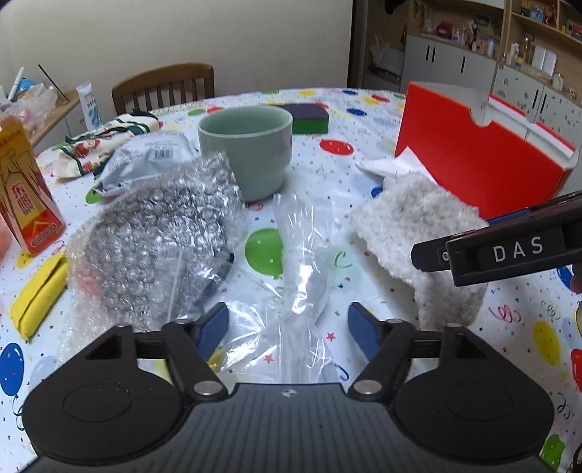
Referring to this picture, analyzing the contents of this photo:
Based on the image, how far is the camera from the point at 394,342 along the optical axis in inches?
3.11

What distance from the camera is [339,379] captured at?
0.440ft

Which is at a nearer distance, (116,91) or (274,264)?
(274,264)

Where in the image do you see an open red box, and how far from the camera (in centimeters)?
[473, 167], 22.6 centimeters

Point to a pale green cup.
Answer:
(246,153)

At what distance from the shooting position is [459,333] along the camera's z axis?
7.8 centimetres

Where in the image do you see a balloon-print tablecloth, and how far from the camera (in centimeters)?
(327, 175), 28.2 centimeters

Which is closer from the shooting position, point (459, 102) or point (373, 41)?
point (459, 102)

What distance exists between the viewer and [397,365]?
6.6 cm

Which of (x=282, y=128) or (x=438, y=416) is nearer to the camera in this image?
(x=438, y=416)

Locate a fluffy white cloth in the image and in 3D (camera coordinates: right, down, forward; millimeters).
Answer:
(418, 226), at (89, -11, 172)

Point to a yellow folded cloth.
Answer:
[38, 295]

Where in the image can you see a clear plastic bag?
(302,277)

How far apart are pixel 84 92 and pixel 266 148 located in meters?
0.411

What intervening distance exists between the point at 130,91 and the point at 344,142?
3.195 ft

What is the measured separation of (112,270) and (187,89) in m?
1.054

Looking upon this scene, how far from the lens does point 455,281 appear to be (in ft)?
0.358

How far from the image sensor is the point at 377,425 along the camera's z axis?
0.145 feet

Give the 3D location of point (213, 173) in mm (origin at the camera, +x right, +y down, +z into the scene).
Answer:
(-58, -52, 199)

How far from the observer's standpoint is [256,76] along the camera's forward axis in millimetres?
1048

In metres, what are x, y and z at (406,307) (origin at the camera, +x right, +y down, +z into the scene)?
(0.080, 0.045, 0.169)

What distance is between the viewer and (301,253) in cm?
15.2

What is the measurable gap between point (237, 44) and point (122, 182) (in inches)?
39.72
